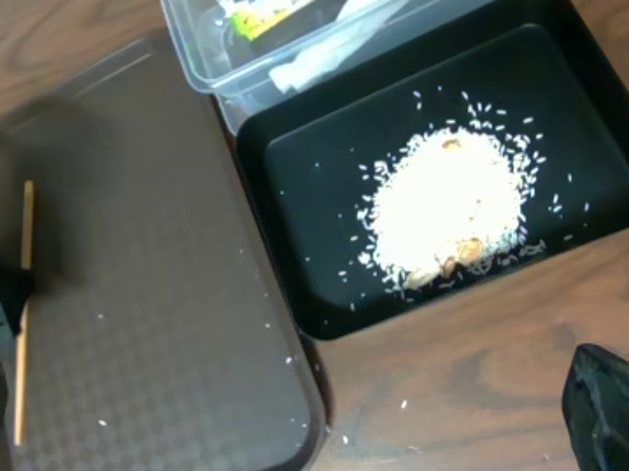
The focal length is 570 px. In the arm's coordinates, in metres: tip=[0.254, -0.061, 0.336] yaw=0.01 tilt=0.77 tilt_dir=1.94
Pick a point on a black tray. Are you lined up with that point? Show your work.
Black tray: pixel (514, 55)
Spot straight below the gripper: (432, 359)
Offset right in the image ≈ 0.078 m
Offset up in the image ≈ 0.228 m
Image right, in the arm's axes = (cos(yaw), sin(yaw)) = (cos(0.01), sin(0.01)) = (1.000, 0.010)
Image up, in the arm's axes = (-sin(yaw), cos(yaw)) = (-0.010, 1.000)
Move = offset right × image right + offset up × image up = 0.078 × (1.000, 0.010) + 0.228 × (-0.010, 1.000) = (0.076, 0.229) m
New position = tip + move = (0.254, -0.061) + (0.076, 0.229) = (0.330, 0.168) m
Length of the move = √(0.076² + 0.229²) = 0.241 m
Lined up (within 0.02 m)? 0.241 ≥ 0.02, so no
